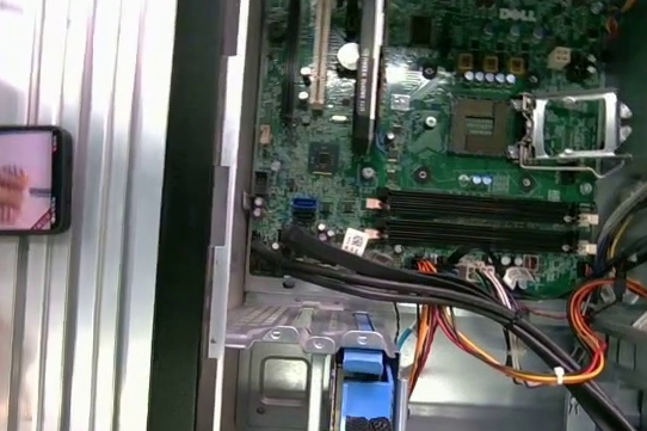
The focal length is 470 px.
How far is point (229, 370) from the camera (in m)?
0.206
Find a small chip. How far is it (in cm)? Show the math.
Location: (419, 23)
Edges: (421, 16), (421, 45)
Size in the image = 45 − 16 = 29 px
Actual size ≈ 2.2 cm
Depth = focal length × actual size / size in the image = 470 × 2.2 / 29 = 35.7 cm
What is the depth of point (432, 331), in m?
0.282
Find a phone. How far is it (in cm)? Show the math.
Location: (13, 166)
Edges: (16, 127), (16, 234)
Size in the image = 234 − 127 = 107 px
Actual size ≈ 7.9 cm
Depth = focal length × actual size / size in the image = 470 × 7.9 / 107 = 34.7 cm
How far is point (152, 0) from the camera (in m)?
0.356
